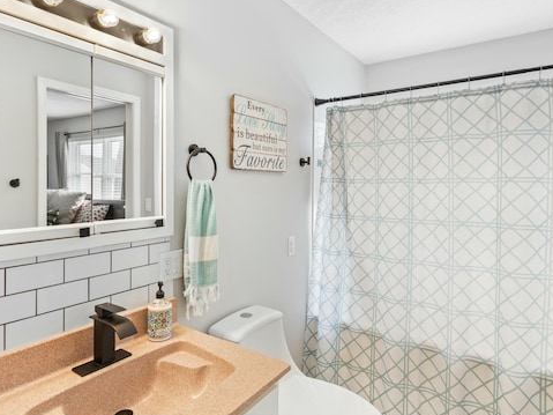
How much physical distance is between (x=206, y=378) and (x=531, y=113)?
185cm

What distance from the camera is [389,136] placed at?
2092 mm

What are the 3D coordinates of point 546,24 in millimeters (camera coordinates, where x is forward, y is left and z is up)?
(2312, -1700, 1146)

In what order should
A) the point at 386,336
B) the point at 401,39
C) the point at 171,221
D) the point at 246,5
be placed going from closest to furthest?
1. the point at 171,221
2. the point at 246,5
3. the point at 386,336
4. the point at 401,39

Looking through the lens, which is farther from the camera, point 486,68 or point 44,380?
point 486,68

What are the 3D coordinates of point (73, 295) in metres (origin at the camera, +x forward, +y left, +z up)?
(1.10, 0.64, -0.28)

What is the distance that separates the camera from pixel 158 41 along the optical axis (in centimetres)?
132

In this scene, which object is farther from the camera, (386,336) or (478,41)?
(478,41)

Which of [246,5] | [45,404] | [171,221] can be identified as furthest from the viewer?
[246,5]

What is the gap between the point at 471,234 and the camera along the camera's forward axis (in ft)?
6.15

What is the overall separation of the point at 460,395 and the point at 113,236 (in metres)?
1.92

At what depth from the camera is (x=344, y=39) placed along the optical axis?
8.18 feet

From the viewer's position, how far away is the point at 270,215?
1.96m

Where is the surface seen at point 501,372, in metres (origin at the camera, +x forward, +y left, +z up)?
(1.79, -1.13, -0.83)

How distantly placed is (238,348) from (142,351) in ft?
1.03

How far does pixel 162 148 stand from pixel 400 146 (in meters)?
1.35

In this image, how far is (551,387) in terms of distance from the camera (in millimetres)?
1676

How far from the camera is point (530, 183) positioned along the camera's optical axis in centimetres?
174

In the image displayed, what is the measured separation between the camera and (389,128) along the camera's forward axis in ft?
6.86

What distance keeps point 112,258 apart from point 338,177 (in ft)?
4.77

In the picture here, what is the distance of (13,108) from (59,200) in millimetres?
273

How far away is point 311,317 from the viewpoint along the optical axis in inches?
90.8

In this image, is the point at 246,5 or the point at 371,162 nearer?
the point at 246,5
